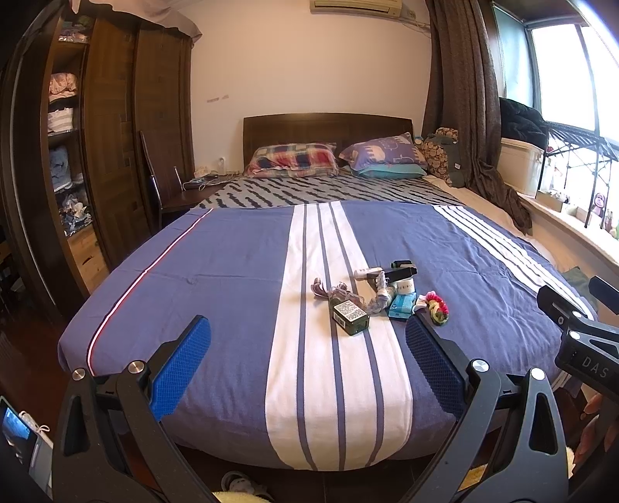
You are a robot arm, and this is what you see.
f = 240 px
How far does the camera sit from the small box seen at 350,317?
37.1 centimeters
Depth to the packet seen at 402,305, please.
38.9 centimeters
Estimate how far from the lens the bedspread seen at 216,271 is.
55.6 centimeters
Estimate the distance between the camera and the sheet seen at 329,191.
123.7 centimeters
